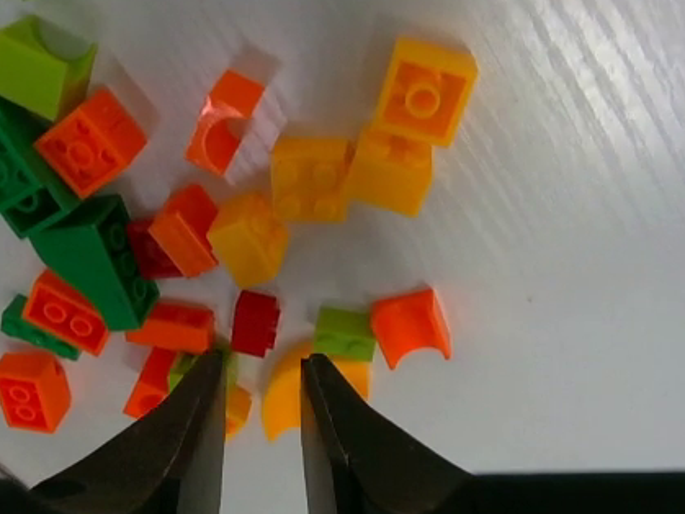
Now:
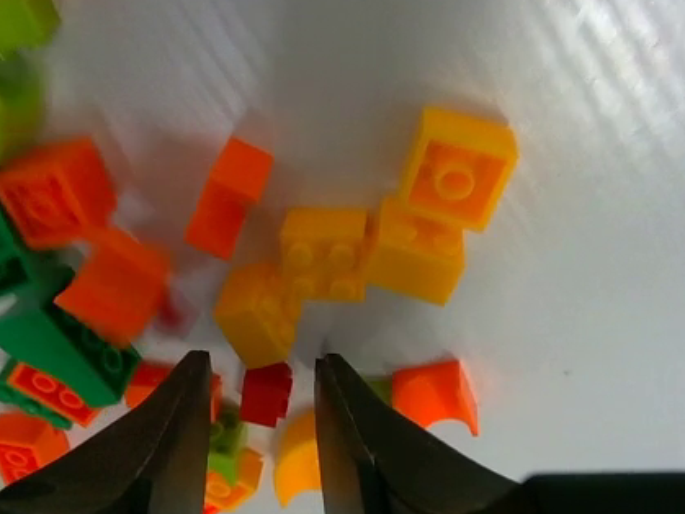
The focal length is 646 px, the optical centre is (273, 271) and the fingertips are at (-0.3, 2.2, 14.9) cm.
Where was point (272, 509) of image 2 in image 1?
[260, 443]
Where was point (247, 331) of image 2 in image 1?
[241, 255]
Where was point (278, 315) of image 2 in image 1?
[269, 238]
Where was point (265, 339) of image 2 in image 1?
[257, 262]
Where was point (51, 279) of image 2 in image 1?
[76, 205]
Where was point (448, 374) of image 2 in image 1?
[423, 303]
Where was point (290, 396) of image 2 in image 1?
[278, 328]
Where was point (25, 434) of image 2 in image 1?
[29, 369]
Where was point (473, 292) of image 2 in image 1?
[442, 207]
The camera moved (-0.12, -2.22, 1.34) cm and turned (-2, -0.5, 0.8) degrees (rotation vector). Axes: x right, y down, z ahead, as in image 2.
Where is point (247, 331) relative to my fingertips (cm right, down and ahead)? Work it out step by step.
In image 1: (241, 255)
Lens distortion: small
Without the rotation = (241, 255) rotated by (2, 0.5, -0.8) degrees = (246, 233)
Disparity in y = 233 - 331 = -98 px
Pixels from centre = 233 - 271 = -38 px
Depth = (focal length * move down - pixels from centre * move ahead) / disparity = (646 * (-2.22) - (-38) * 1.34) / (-98) = (-1434.12 - (-50.92)) / (-98) = -1383.2 / (-98) = 14.1 cm
Right of the camera = (x - centre x) * depth / focal length = (247 - 273) * 14.1 / 646 = -0.6 cm
Down from the camera = (y - centre y) * depth / focal length = (331 - 271) * 14.1 / 646 = 1.3 cm
From the fingertips = (right, down, depth) - fingertips = (-0.6, 1.3, 14.1) - (-0.3, 2.2, 14.9) = (-0.3, -0.9, -0.8) cm
Would closing now pinch that exact spot? maybe
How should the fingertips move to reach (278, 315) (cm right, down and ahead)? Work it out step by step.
In image 1: (269, 238)
Lens distortion: small
Without the rotation = (269, 238) rotated by (2, 0.5, -0.8) degrees = (274, 215)
Disparity in y = 215 - 315 = -100 px
Pixels from centre = 215 - 271 = -56 px
Depth = (focal length * move down - pixels from centre * move ahead) / disparity = (646 * (-2.22) - (-56) * 1.34) / (-100) = (-1434.12 - (-75.04)) / (-100) = -1359.08 / (-100) = 13.6 cm
Right of the camera = (x - centre x) * depth / focal length = (278 - 273) * 13.6 / 646 = 0.1 cm
Down from the camera = (y - centre y) * depth / focal length = (315 - 271) * 13.6 / 646 = 0.9 cm
From the fingertips = (right, down, depth) - fingertips = (0.1, 0.9, 13.6) - (-0.3, 2.2, 14.9) = (0.4, -1.3, -1.3) cm
Would closing now pinch that exact spot? maybe
